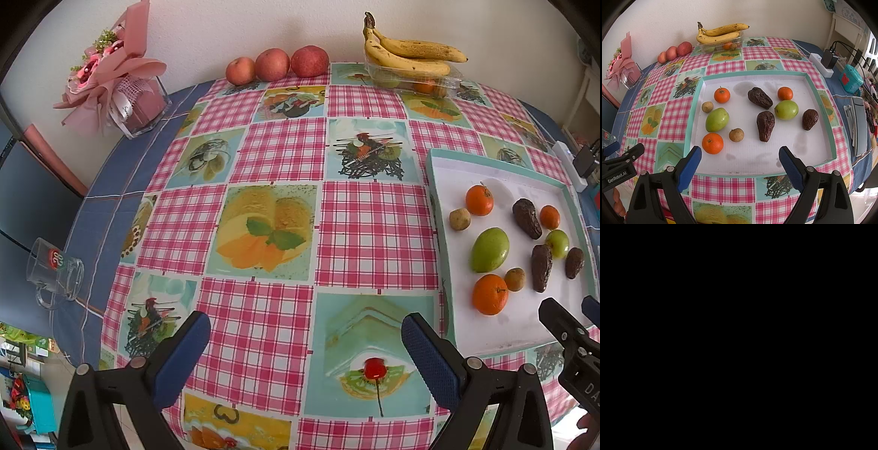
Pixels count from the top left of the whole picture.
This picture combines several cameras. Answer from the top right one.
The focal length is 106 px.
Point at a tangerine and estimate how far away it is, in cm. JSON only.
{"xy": [712, 143], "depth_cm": 17.0}
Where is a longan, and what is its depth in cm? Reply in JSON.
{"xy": [736, 135], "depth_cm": 18.1}
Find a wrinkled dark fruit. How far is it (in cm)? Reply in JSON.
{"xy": [765, 125], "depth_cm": 17.9}
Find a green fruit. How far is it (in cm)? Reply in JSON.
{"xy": [716, 119], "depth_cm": 18.8}
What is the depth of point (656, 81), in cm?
34.0
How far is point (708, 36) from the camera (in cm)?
32.8
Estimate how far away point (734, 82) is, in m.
0.268
